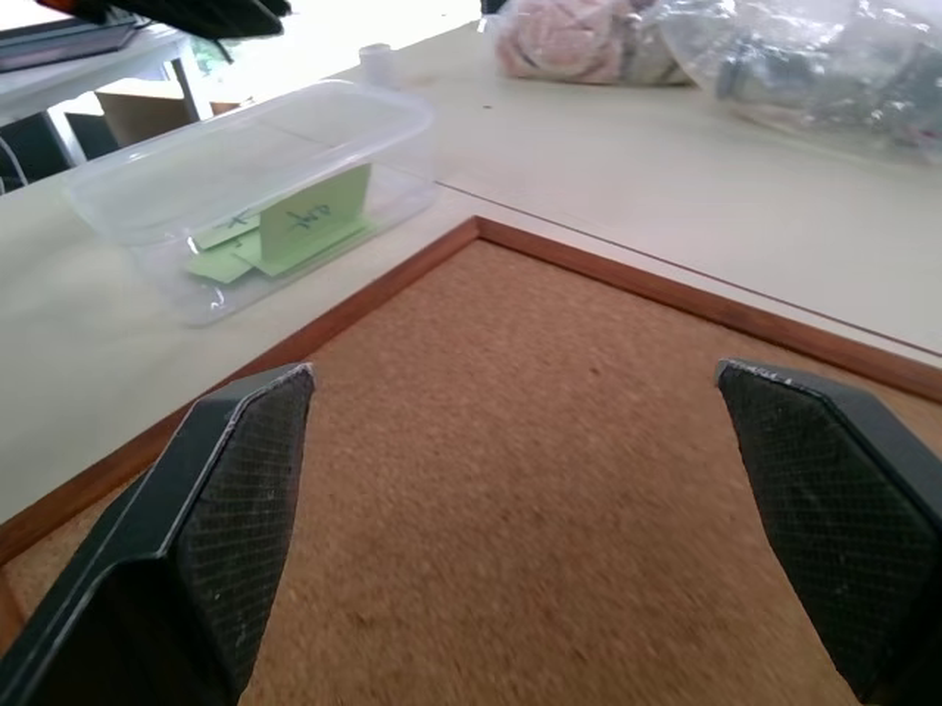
[INFO] the green note located at (326, 209) size along longest axis: 7 cm
